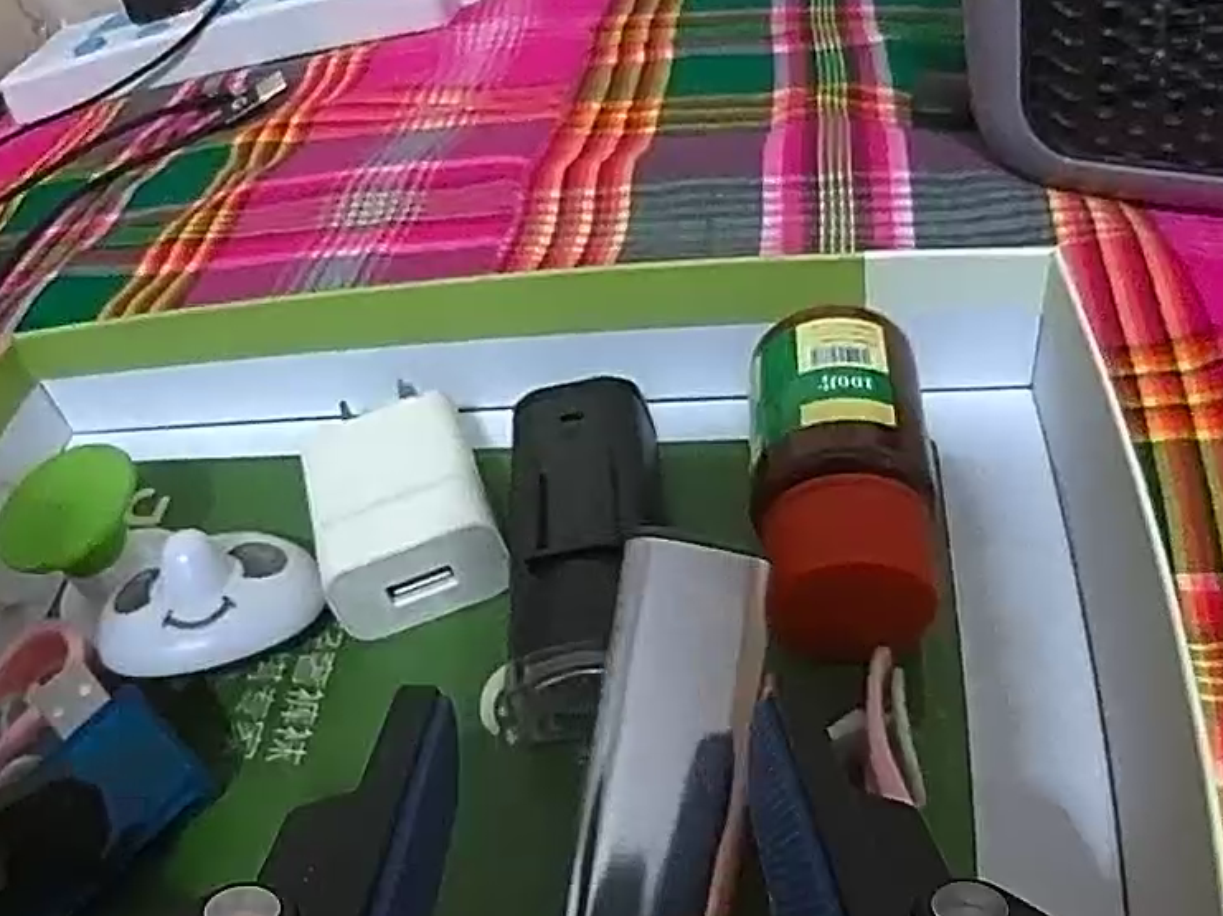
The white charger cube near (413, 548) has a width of 0.03 m.
